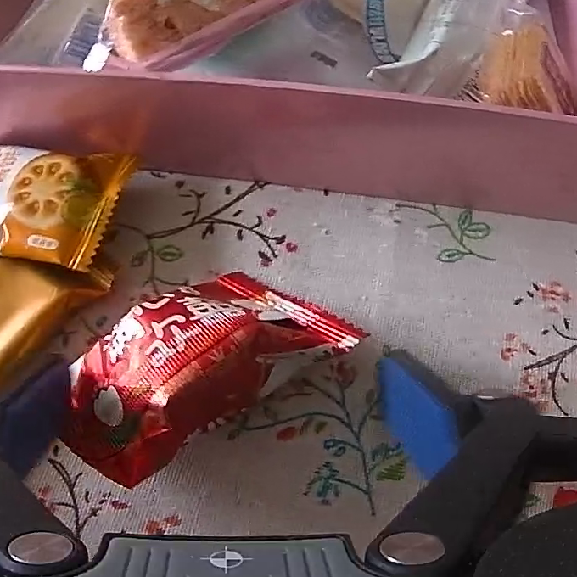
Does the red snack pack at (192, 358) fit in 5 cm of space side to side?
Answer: yes
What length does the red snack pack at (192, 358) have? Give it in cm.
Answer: roughly 5.9 cm
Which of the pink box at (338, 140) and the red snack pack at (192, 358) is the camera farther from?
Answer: the pink box
